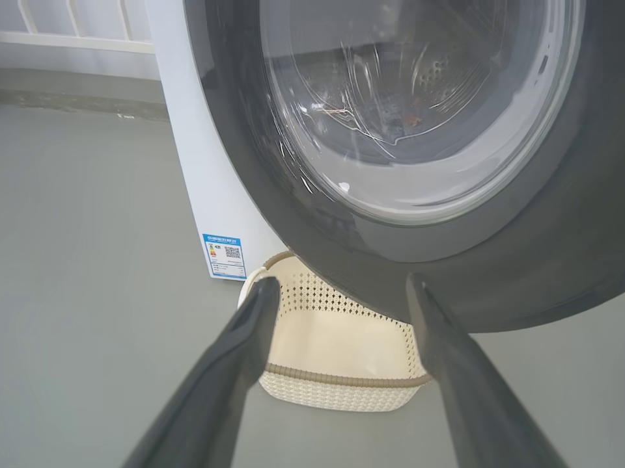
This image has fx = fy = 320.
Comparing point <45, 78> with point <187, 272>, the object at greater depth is point <45, 78>.
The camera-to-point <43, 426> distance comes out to 18.4 inches.
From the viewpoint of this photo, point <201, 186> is 20.1 inches away.
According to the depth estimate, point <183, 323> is 23.6 inches from the camera.
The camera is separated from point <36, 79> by 46.9 inches.
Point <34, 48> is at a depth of 45.4 inches.
